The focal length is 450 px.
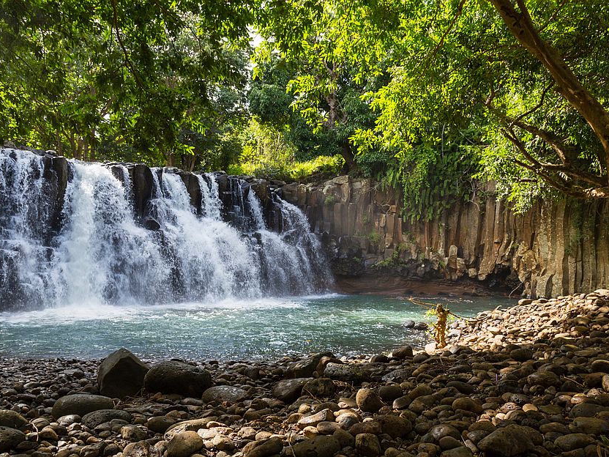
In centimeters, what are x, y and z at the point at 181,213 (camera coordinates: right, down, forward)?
(-483, -59, 1765)

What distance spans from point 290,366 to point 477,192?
14.8 meters

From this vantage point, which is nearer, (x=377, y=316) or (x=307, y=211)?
(x=377, y=316)

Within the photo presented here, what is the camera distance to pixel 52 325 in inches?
400

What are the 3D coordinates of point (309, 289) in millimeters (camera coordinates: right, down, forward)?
(190, 2607, 19366)

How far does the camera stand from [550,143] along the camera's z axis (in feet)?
29.4

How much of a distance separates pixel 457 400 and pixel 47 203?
15019 millimetres

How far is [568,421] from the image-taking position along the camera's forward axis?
9.81 ft

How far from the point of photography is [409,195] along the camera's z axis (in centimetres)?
1977

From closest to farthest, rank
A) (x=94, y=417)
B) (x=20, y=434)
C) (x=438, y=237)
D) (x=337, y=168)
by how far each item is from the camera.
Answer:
1. (x=20, y=434)
2. (x=94, y=417)
3. (x=438, y=237)
4. (x=337, y=168)

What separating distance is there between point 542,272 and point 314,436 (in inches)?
595

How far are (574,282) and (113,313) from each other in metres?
14.0

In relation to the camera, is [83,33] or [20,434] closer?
[20,434]

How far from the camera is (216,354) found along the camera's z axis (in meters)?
7.59

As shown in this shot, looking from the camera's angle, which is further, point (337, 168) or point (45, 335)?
point (337, 168)

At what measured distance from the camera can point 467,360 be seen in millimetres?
5138

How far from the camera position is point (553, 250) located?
15.2 metres

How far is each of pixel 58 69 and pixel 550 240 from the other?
14883mm

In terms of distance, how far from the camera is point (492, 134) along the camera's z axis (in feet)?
38.3

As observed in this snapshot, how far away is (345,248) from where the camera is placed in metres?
21.0

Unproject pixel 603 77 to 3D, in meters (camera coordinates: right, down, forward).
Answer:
(5.17, -2.60, 8.06)

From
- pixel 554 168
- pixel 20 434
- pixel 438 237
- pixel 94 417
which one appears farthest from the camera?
pixel 438 237

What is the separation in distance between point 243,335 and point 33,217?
944 centimetres
